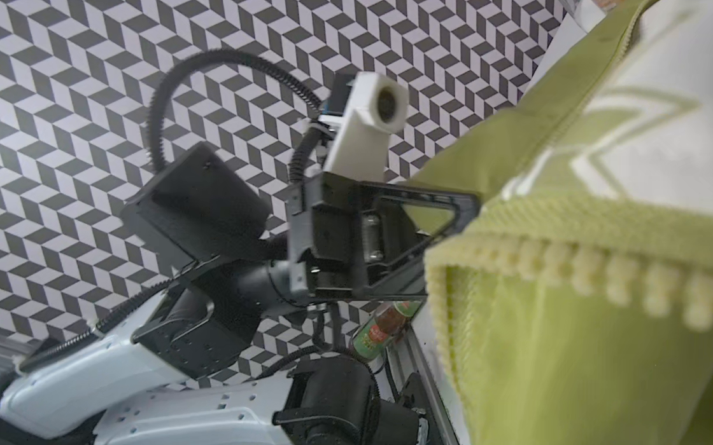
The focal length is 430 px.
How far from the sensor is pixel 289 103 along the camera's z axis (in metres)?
0.674

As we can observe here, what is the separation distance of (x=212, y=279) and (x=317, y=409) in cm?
15.1

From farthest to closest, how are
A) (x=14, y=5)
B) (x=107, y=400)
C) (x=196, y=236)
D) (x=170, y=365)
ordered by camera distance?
(x=14, y=5) → (x=107, y=400) → (x=170, y=365) → (x=196, y=236)

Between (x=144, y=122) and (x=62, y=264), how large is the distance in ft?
0.714

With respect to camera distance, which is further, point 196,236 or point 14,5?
point 14,5

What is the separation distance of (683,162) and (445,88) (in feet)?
2.241

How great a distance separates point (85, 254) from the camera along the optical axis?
2.298 feet

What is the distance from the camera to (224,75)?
2.169 feet

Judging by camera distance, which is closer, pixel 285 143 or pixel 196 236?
pixel 196 236

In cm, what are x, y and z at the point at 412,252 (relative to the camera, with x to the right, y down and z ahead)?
(3.5, 1.7, 25.2)

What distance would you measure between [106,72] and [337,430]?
0.527 m

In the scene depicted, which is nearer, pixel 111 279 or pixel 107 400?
pixel 107 400

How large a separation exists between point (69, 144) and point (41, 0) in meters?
0.158

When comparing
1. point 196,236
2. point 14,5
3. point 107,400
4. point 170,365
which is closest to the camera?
point 196,236

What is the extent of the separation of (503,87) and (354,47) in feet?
0.820

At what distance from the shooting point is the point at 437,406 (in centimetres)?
43.4

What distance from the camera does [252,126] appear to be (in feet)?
2.227

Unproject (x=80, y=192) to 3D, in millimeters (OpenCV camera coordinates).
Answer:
(-350, -34, 681)

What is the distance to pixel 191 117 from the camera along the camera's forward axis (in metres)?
0.670

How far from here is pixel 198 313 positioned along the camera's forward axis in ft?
1.109

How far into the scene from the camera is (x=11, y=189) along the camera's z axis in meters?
0.676

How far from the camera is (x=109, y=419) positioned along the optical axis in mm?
486

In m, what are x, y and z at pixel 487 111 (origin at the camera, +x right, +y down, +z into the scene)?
(0.228, -0.177, 0.701)
